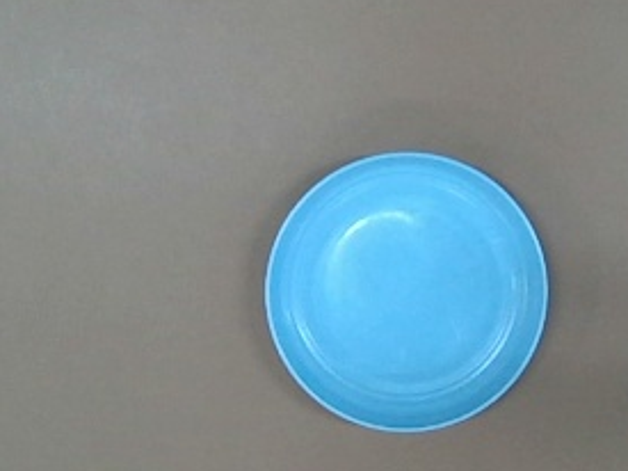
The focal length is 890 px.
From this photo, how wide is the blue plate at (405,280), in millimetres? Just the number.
201

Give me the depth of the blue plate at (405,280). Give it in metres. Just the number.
0.648

